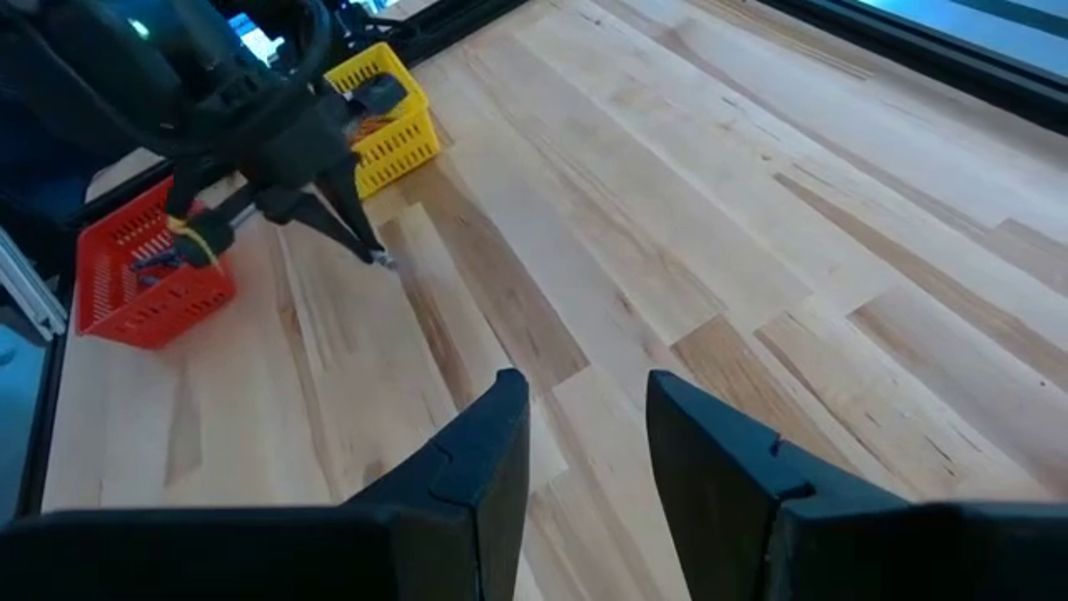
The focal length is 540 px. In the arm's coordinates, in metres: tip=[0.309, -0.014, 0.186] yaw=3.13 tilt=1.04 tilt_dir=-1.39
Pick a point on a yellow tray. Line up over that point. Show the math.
Yellow tray: pixel (403, 144)
Going straight down, the gripper lands at: (697, 577)
Offset right in the image ≈ -0.194 m
Offset up in the image ≈ 0.350 m
Image right, in the arm's axes = (cos(yaw), sin(yaw)) = (cos(3.13), sin(3.13)) = (-1.000, 0.012)
Image up, in the arm's axes = (-sin(yaw), cos(yaw)) = (-0.012, -1.000)
Move = offset right × image right + offset up × image up = -0.194 × (-1.000, 0.012) + 0.350 × (-0.012, -1.000) = (0.190, -0.352) m
Goal = tip + move = (0.309, -0.014) + (0.190, -0.352) = (0.499, -0.366) m
Distance to move = √(0.190² + (-0.352)²) = 0.400 m
Already lined up (within 0.02 m)? 0.400 ≥ 0.02, so no
